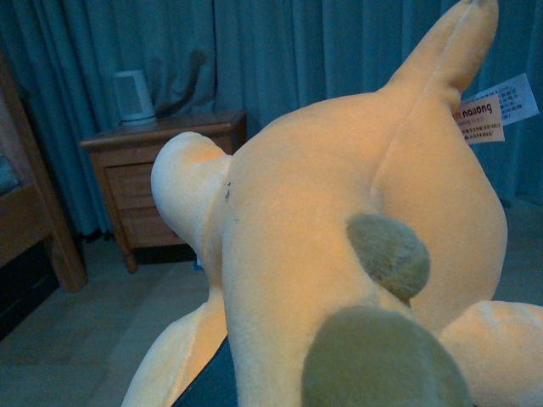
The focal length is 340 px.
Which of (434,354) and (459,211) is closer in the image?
(434,354)

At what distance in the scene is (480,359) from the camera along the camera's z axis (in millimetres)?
107

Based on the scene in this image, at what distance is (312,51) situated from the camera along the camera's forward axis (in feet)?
3.991

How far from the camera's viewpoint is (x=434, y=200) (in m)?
0.117

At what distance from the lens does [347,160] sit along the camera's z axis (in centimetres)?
10.3

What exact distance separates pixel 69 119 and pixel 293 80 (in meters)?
0.884

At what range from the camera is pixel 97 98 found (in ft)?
4.197

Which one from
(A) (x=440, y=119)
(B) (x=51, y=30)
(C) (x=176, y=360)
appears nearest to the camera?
(C) (x=176, y=360)

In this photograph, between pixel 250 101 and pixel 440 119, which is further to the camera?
pixel 250 101

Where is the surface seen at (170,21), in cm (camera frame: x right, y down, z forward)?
(-36.6, -67.1, 120.8)

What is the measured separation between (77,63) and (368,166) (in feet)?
4.735

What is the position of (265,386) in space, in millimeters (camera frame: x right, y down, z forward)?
(-1, 32, 59)

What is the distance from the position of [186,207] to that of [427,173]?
9.1cm

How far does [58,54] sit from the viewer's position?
1200mm

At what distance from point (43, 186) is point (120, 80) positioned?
44.4 cm

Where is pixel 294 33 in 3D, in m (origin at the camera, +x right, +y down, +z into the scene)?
(0.082, -0.623, 1.203)

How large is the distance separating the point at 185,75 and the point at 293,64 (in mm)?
407

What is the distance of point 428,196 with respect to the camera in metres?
0.117

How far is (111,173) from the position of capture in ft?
3.518

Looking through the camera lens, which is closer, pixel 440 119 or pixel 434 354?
pixel 434 354

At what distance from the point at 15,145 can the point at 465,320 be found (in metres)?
1.229

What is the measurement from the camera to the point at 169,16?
1.201 m

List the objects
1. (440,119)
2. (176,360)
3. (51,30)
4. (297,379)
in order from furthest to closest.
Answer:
(51,30) → (440,119) → (176,360) → (297,379)
